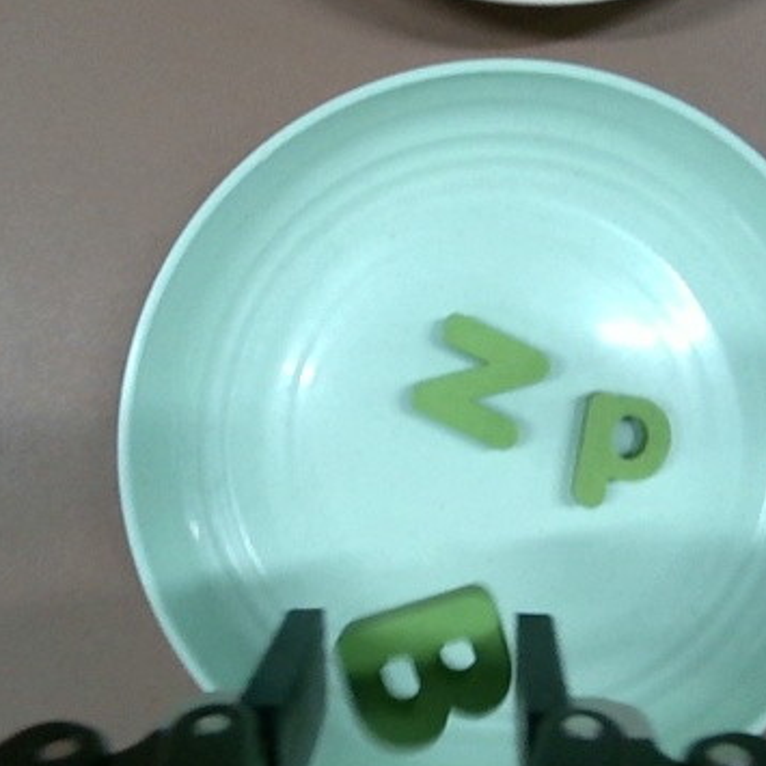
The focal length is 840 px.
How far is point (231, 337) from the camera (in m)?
0.225
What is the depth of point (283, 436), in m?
0.231
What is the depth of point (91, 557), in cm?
23.6
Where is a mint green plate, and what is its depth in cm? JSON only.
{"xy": [562, 206], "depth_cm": 23.2}
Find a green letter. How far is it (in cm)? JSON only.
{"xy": [423, 633], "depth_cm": 16.6}
